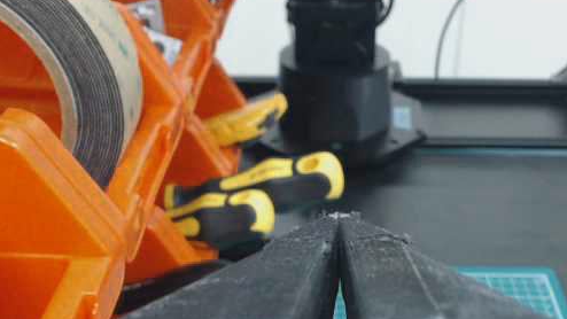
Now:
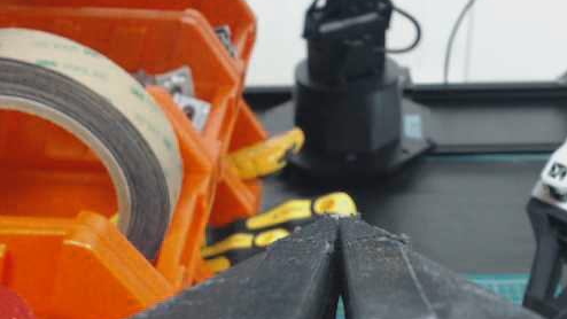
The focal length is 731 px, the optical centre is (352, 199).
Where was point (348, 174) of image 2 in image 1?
hidden
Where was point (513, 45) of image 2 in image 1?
[504, 52]
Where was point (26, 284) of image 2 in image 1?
out of view
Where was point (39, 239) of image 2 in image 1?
out of view
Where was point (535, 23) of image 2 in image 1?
[526, 30]
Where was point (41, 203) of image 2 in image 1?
out of view
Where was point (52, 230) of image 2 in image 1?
out of view
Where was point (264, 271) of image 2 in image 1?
on the gripper
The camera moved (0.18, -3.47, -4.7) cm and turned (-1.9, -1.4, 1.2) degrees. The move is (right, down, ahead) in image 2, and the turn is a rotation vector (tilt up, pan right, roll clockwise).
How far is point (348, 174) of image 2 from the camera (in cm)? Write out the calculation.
Match in image 1: hidden, so can't triangulate
Depth by eye ≈ 75.3 cm
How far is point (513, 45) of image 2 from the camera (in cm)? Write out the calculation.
Match in image 1: (504, 52)
Lens distortion: small
With the camera's turn undone = (504, 52) rotated by (1.9, 1.4, -1.2) degrees = (521, 22)
Shift in y = 22 - 45 = -23 px
Pixels from centre = 22 - 199 = -177 px
Depth = (focal length · move down - pixels from centre · move ahead) / shift = (731 · (-3.47) - (-177) · (-4.7)) / (-23) = (-2536.57 - 831.9) / (-23) = -3368.47 / (-23) = 146.5 cm
